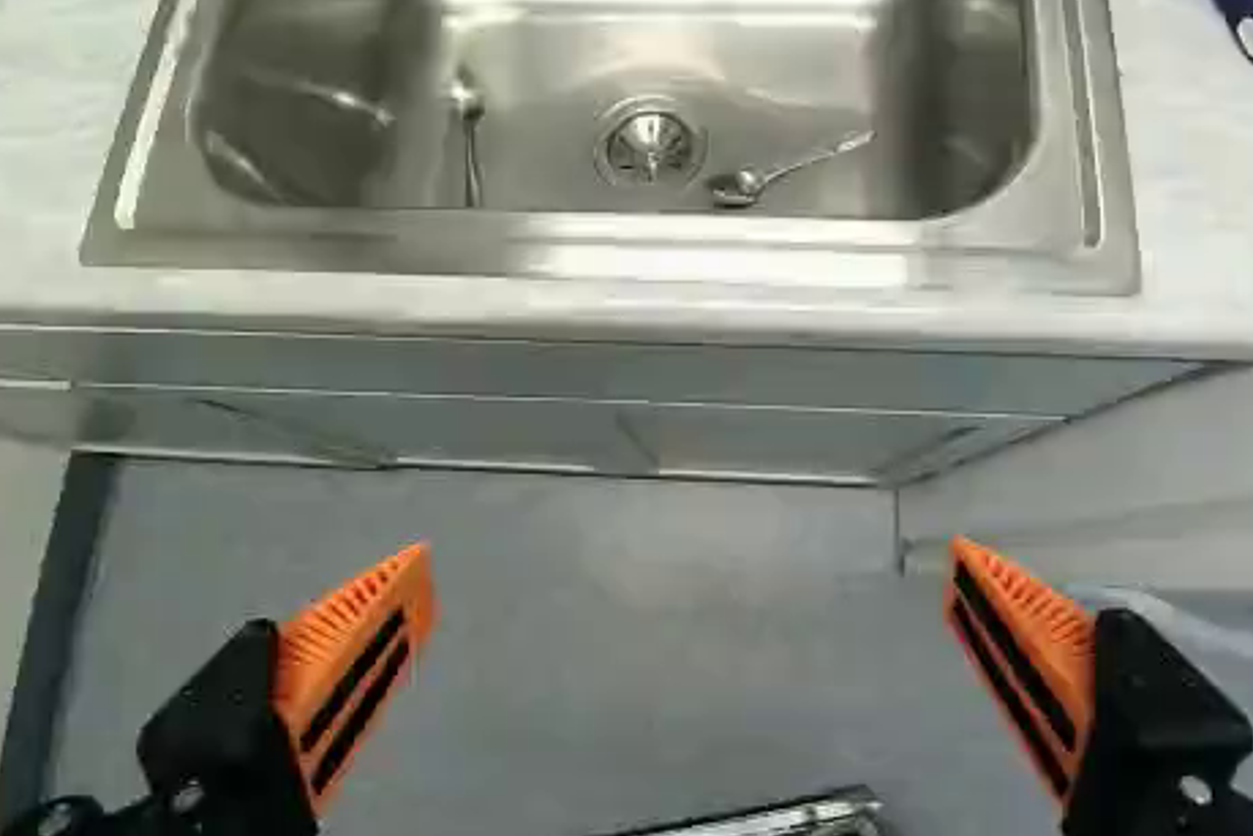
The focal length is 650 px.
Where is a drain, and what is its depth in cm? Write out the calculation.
Pixel: (649, 148)
Edge pixels: (600, 141), (704, 141)
Apparent size = 704 - 600 = 104 px
Real size ≈ 10.4 cm
Distance from the camera = focal length × real size / apparent size = 650 × 10.4 / 104 = 65.0 cm
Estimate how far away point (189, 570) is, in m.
1.217
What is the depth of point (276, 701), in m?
0.119
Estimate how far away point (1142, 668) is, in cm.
11.8
